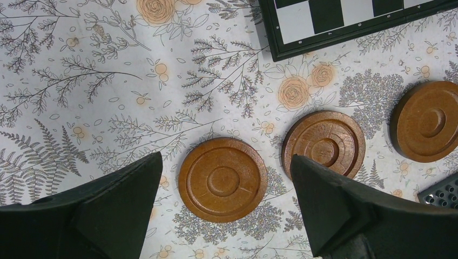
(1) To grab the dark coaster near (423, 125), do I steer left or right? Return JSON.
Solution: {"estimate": "right"}
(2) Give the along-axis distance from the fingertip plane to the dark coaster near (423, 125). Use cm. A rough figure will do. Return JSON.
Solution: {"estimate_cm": 12}
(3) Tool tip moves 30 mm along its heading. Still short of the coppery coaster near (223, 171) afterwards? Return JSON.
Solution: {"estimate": true}
